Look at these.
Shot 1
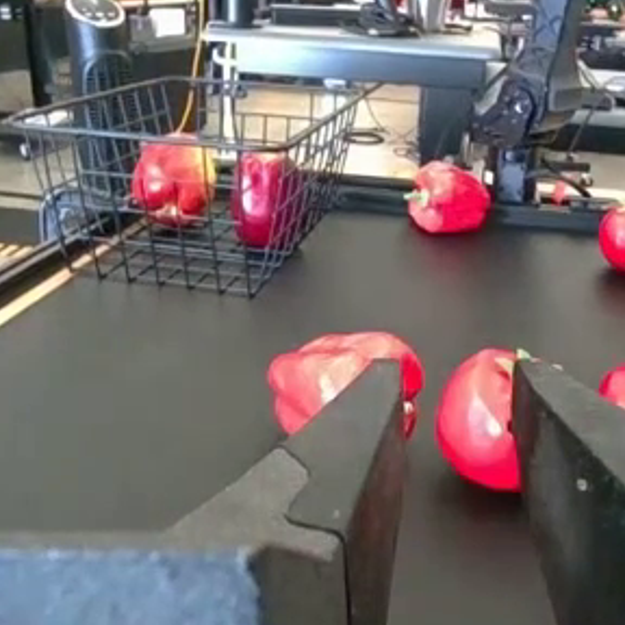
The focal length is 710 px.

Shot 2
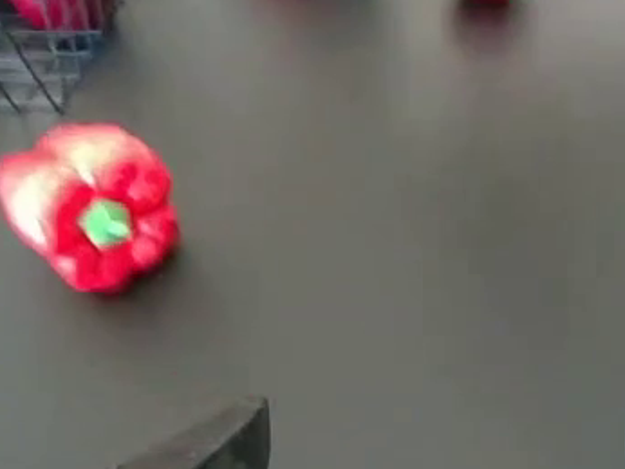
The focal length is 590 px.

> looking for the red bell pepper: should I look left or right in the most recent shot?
left
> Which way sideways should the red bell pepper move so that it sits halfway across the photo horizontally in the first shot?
left
